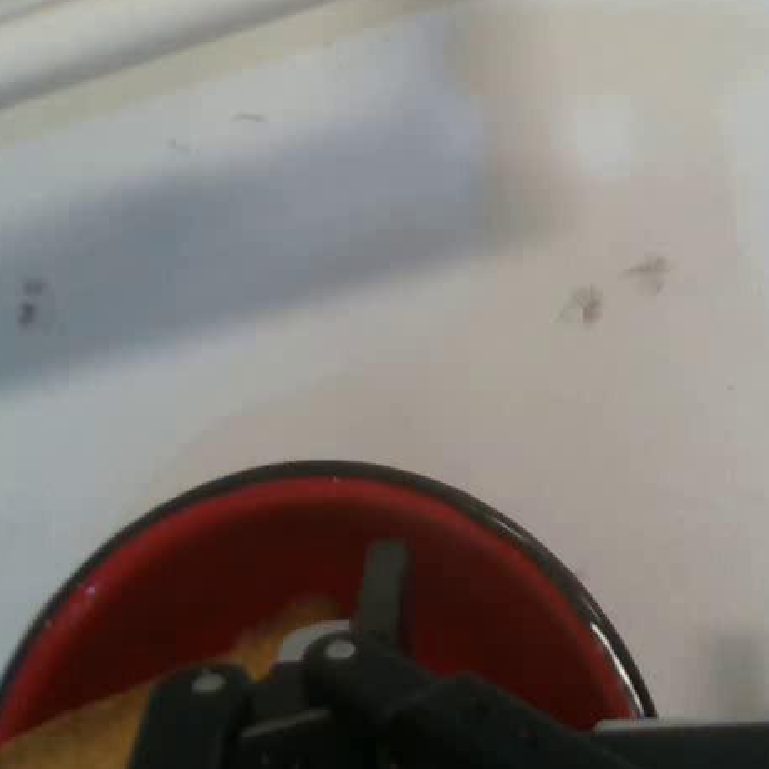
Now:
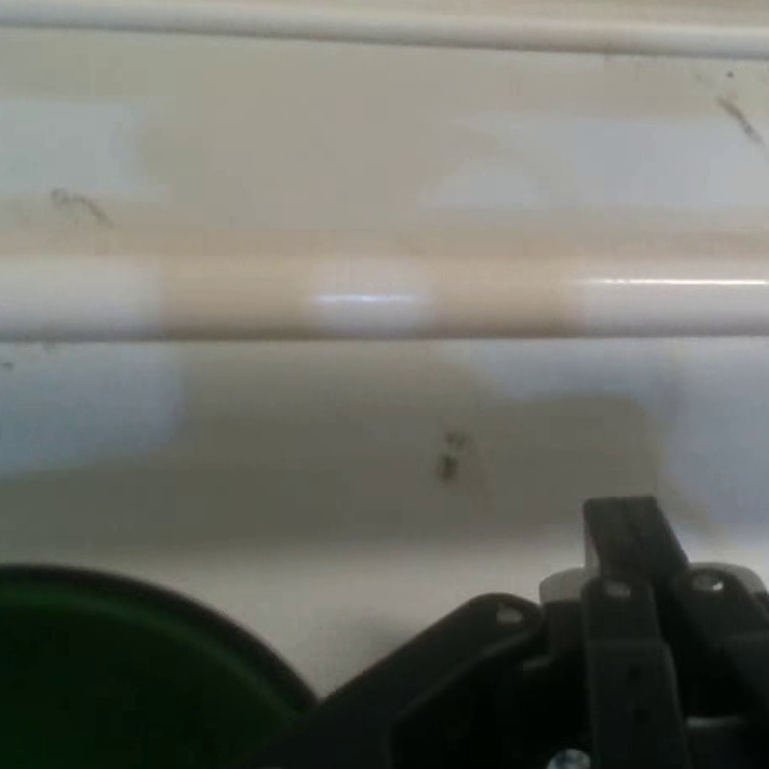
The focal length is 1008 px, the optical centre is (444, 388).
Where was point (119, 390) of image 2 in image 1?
out of view
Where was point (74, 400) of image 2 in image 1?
out of view
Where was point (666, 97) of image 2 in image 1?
out of view
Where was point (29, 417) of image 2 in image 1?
out of view
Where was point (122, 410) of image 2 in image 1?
out of view
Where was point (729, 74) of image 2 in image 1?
out of view
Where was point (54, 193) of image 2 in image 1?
out of view
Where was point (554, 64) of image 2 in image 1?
out of view
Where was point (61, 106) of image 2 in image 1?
out of view
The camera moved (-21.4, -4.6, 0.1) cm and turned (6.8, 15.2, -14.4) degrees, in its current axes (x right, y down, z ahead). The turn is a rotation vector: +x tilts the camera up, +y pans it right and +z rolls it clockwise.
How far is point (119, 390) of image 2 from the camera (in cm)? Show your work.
In image 1: out of view, so can't triangulate
Depth: about 28.0 cm
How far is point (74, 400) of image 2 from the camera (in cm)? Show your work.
In image 1: out of view, so can't triangulate
Depth: about 27.7 cm
